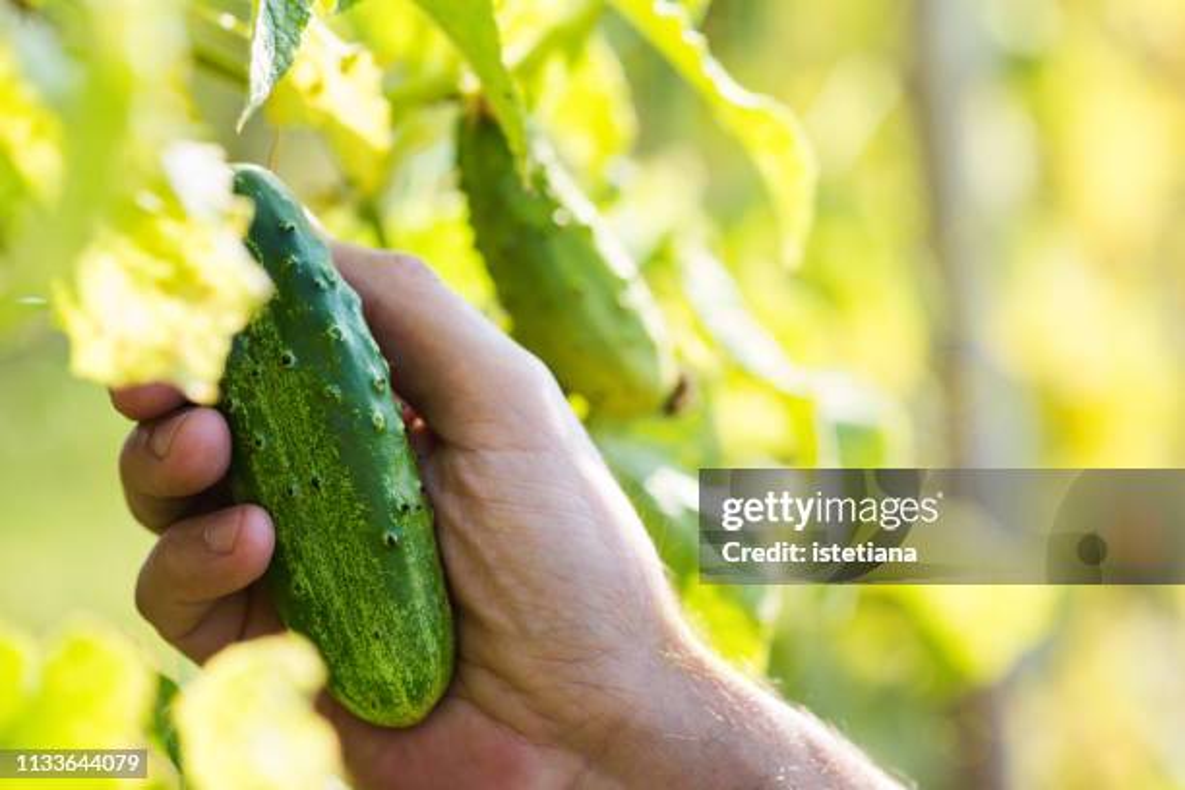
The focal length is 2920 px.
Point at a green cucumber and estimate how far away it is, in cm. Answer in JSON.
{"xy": [335, 475], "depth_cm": 65.7}
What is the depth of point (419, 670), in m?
0.68
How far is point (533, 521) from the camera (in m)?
0.71
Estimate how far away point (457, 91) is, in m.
0.75
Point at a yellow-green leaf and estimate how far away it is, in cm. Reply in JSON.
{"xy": [165, 283], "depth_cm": 51.2}
